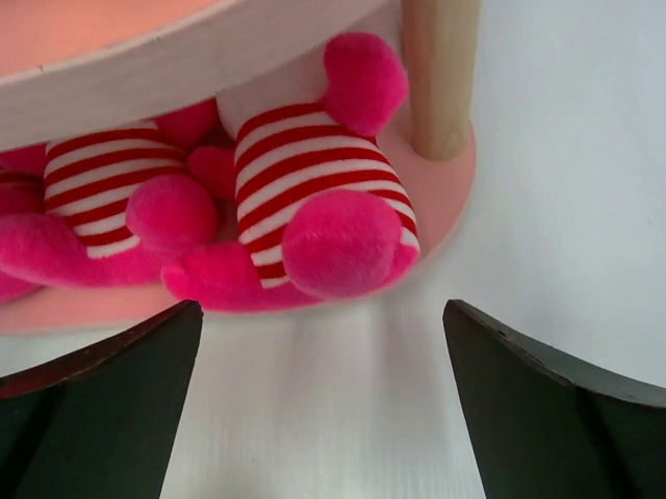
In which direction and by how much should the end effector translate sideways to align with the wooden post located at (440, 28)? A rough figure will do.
Best guess: 4 cm right.
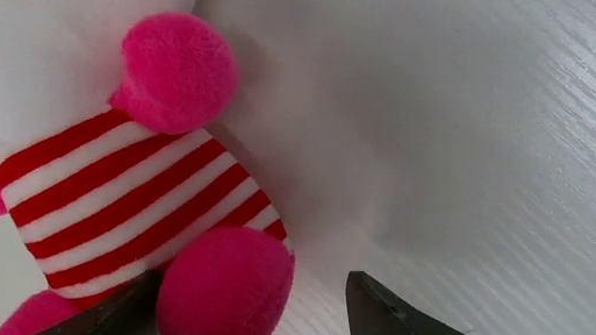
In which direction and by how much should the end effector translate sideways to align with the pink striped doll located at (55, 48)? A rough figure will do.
Best guess: 5 cm left.
